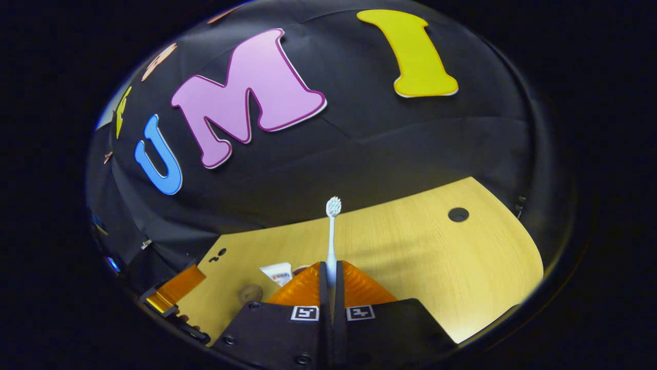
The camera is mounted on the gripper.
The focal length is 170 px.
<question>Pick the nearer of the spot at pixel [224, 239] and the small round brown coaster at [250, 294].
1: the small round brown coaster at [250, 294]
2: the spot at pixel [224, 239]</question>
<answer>1: the small round brown coaster at [250, 294]</answer>
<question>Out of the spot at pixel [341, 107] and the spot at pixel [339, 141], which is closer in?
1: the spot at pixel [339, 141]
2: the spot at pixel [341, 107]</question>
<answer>2: the spot at pixel [341, 107]</answer>
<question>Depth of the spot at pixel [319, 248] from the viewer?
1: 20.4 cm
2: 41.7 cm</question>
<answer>2: 41.7 cm</answer>
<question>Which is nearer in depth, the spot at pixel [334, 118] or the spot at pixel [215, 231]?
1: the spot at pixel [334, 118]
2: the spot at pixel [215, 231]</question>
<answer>1: the spot at pixel [334, 118]</answer>
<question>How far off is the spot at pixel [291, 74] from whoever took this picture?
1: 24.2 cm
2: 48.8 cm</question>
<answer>1: 24.2 cm</answer>
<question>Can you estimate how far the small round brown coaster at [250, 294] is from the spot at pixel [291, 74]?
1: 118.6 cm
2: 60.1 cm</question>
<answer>2: 60.1 cm</answer>
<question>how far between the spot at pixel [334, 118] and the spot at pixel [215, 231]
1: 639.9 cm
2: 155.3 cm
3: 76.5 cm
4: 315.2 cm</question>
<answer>3: 76.5 cm</answer>
